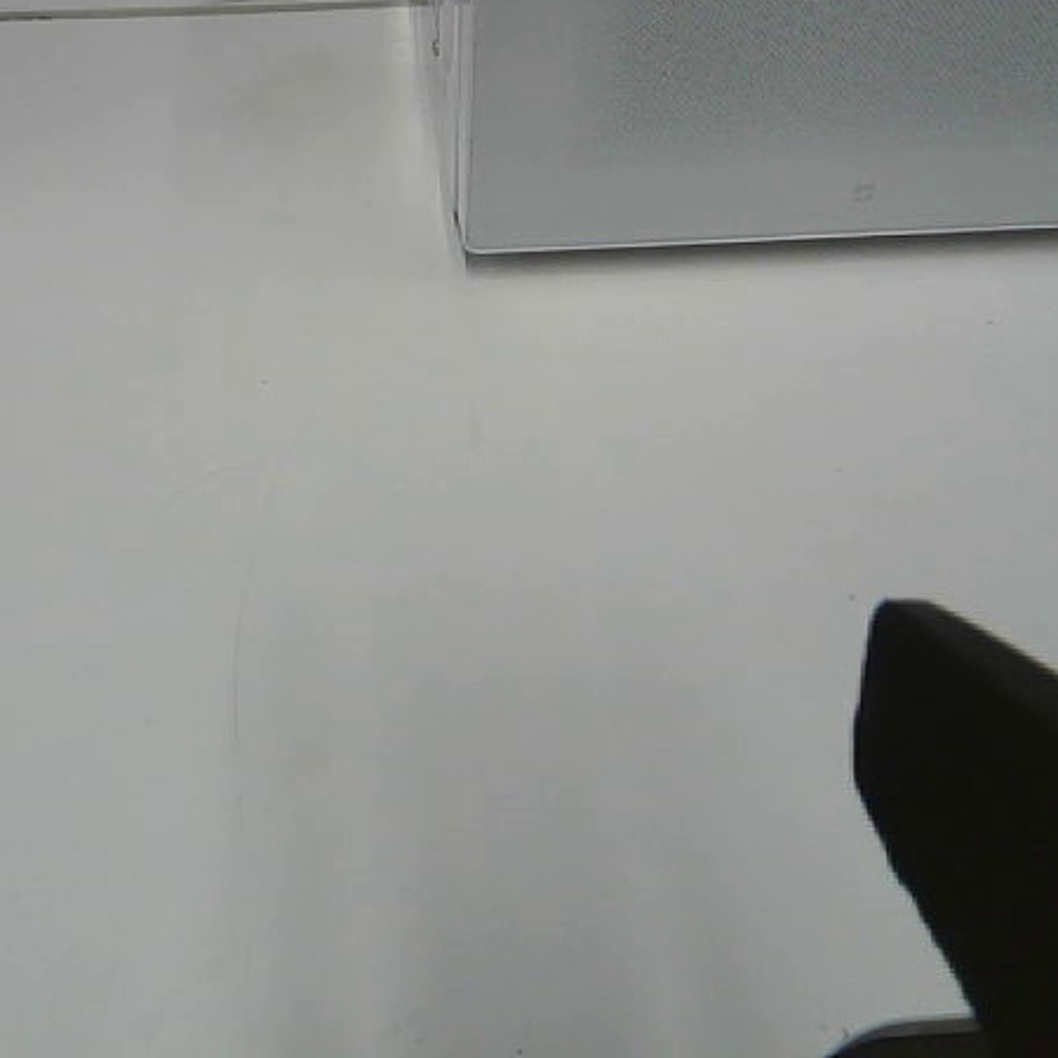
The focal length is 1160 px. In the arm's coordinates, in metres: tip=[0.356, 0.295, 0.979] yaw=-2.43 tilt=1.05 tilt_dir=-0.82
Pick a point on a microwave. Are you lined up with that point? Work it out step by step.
Microwave: at (809, 95)
Where the gripper would land if lowered straight down: below the picture
Offset right in the picture: about 0.143 m
Offset up in the picture: about 0.320 m
Picture right, in the arm's axes = (cos(yaw), sin(yaw)) = (cos(-2.43), sin(-2.43)) = (-0.757, -0.653)
Picture up, in the arm's axes = (-sin(yaw), cos(yaw)) = (0.653, -0.757)
Move = offset right * picture right + offset up * picture up = 0.143 * (-0.757, -0.653) + 0.320 * (0.653, -0.757) = (0.101, -0.336) m
Goal = tip + move = (0.356, 0.295) + (0.101, -0.336) = (0.457, -0.041) m
Distance to move = sqrt(0.101^2 + (-0.336)^2) = 0.351 m
Lined up (within 0.02 m)? 0.351 >= 0.02, so no
